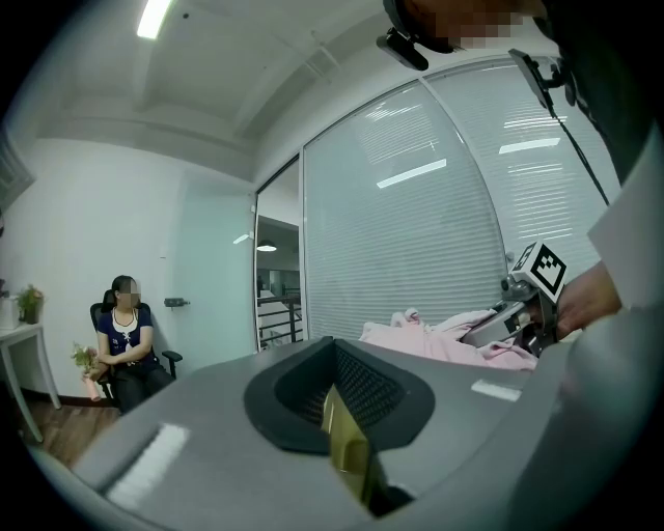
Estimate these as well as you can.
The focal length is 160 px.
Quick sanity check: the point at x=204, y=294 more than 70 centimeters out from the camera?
Yes.

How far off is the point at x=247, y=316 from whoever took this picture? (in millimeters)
Close to 1622 millimeters.

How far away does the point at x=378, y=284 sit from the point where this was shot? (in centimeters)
Around 78.4 centimeters.

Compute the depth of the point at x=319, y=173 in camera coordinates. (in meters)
Estimated at 1.118 meters.

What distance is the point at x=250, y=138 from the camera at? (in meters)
It's 1.935 meters away.

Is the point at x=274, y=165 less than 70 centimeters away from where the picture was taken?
No.

